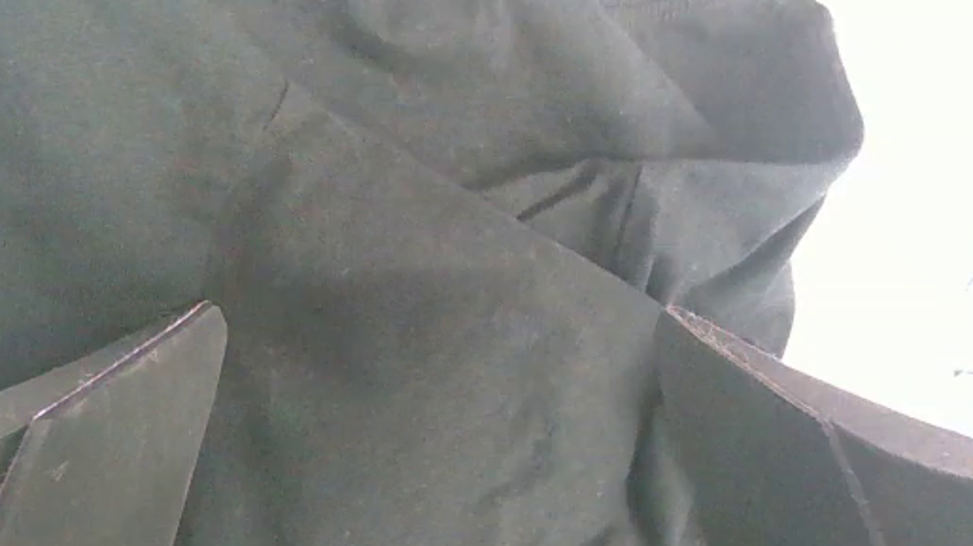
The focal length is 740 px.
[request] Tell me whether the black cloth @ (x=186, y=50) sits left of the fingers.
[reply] Yep
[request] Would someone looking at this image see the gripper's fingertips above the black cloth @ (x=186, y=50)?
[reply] Nope.
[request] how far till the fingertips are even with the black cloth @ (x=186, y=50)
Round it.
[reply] Approx. 3 cm.
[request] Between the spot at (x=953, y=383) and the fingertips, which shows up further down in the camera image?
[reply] The spot at (x=953, y=383).
